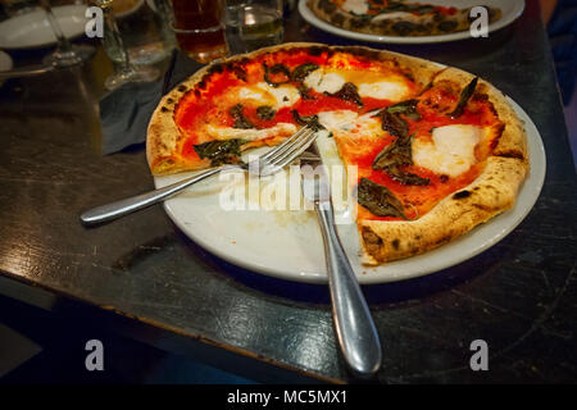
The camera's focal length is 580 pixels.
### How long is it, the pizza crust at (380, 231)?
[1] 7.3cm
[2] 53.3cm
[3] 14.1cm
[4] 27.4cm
4

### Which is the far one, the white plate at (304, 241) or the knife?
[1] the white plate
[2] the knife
1

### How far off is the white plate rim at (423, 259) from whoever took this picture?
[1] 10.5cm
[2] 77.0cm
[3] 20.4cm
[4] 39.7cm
4

